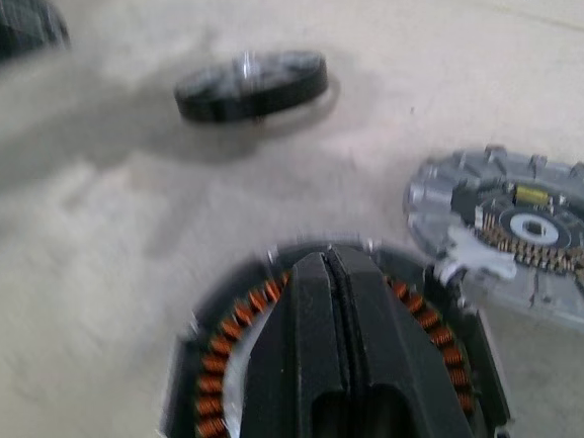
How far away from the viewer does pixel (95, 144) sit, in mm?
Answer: ~259 mm
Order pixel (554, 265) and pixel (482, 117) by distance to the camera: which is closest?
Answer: Pixel (554, 265)
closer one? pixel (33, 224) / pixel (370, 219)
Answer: Pixel (370, 219)
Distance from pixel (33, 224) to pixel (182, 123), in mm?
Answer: ~102 mm
